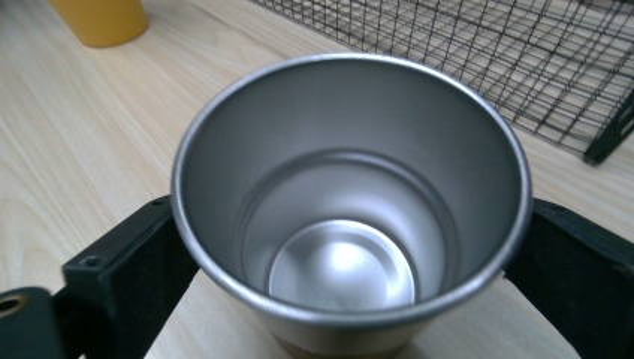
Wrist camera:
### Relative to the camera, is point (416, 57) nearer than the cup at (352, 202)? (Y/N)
N

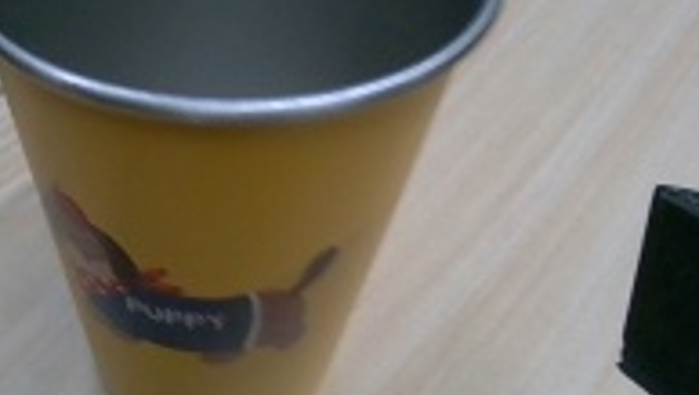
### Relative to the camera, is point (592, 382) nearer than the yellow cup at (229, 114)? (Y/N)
N

